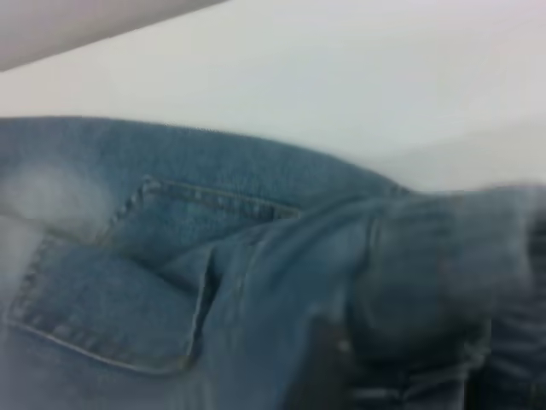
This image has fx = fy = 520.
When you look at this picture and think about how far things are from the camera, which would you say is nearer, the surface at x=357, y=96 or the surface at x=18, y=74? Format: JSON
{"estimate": "surface at x=357, y=96"}
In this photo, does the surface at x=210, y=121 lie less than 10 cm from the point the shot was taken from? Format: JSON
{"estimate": false}
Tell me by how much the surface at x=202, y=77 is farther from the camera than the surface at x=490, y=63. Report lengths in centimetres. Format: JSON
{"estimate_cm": 8}
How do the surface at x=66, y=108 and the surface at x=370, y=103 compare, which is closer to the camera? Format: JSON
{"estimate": "surface at x=370, y=103"}
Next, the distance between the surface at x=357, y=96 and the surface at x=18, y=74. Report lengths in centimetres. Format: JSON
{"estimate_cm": 28}
